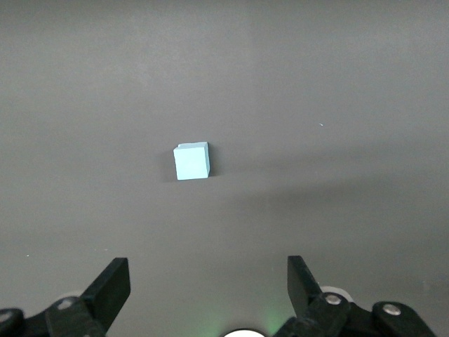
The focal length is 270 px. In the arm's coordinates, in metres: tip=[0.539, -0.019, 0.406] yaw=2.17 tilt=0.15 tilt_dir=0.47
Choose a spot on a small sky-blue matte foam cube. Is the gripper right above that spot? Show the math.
Small sky-blue matte foam cube: pixel (191, 154)
Where the gripper would land: (225, 155)
Error right in the image ≈ -0.061 m
Error up in the image ≈ 0.012 m
Image right, in the arm's axes = (cos(yaw), sin(yaw)) = (cos(2.17), sin(2.17)) = (-0.564, 0.826)
Image up, in the arm's axes = (-sin(yaw), cos(yaw)) = (-0.826, -0.564)
Move = error right * image right + error up * image up = -0.061 * (-0.564, 0.826) + 0.012 * (-0.826, -0.564) = (0.024, -0.057) m
Target = tip + move = (0.539, -0.019) + (0.024, -0.057) = (0.563, -0.076) m
Length of the move = sqrt(0.024^2 + (-0.057)^2) = 0.062 m
Lined up (within 0.02 m)? 0.062 >= 0.02, so no
